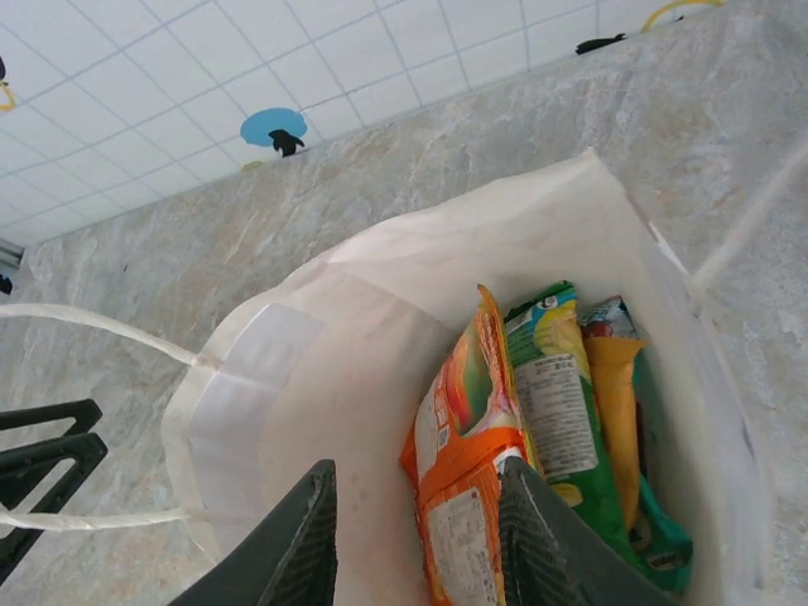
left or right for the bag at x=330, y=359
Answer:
left
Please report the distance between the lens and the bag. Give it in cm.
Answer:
25.9 centimeters
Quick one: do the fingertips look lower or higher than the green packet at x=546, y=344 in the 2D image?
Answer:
lower
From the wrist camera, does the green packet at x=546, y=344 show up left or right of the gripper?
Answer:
right
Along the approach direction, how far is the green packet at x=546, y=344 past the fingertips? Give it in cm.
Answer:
15.9 centimeters
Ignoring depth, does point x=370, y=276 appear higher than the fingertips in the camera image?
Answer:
yes
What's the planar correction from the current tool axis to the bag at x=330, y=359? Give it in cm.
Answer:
4.5 centimeters left, 6.7 centimeters down
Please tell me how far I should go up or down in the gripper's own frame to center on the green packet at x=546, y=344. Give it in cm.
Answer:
6.2 centimeters down
